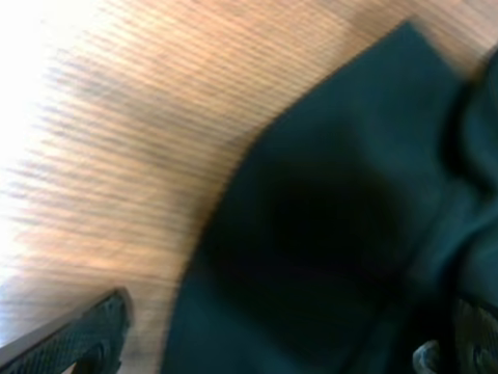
what's the forward distance to the black cloth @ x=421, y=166 from the fingertips along the tool axis
(Unit: cm) Just the number.
Answer: 4.2
To aim at the black cloth, where should the TCP go, across and up or down? (Unit: cm) Just the number. Use signs: + is right and up.
Answer: (+4.9, +2.5)
